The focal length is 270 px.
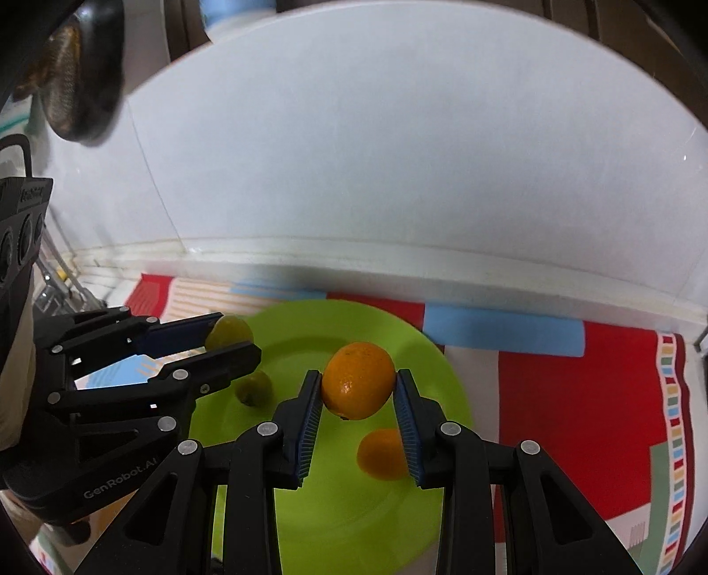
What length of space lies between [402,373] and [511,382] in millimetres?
126

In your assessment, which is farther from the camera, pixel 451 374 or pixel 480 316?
pixel 480 316

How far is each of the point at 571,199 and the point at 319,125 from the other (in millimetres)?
184

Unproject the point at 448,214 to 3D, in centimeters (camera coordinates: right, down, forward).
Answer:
(6.6, -6.5, 18.3)

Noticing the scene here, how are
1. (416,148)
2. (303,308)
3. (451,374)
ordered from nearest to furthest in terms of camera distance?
1. (416,148)
2. (451,374)
3. (303,308)

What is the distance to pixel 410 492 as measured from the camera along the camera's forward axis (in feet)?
0.436

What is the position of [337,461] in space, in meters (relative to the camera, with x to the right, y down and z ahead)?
(-0.013, 0.103, 0.157)

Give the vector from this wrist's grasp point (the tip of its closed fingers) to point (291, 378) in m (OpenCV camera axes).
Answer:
(-0.052, 0.021, 0.072)

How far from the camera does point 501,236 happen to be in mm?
183

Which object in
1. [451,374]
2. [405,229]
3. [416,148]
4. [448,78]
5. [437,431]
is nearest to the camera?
[437,431]

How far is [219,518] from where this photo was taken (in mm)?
123

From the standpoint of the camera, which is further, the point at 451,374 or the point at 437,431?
the point at 451,374

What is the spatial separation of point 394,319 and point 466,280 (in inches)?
2.57

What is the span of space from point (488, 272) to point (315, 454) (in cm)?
18.8

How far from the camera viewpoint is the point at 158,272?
294 mm

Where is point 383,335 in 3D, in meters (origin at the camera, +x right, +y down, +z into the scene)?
(0.019, 0.024, 0.206)

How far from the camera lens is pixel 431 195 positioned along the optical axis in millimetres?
175

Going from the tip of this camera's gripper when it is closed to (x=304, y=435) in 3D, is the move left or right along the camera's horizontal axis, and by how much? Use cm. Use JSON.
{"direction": "left", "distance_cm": 1.8}

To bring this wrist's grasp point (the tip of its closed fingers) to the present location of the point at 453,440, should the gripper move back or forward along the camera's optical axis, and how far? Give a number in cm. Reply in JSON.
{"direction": "back", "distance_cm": 5.8}

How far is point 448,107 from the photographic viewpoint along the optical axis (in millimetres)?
125

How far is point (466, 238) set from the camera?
19.3cm

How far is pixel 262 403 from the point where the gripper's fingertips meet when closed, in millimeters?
88

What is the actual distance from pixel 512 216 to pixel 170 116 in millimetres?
291

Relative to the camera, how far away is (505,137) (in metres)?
0.128

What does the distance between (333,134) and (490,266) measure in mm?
155

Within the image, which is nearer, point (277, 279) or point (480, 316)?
point (480, 316)

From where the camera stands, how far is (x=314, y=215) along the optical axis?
210mm
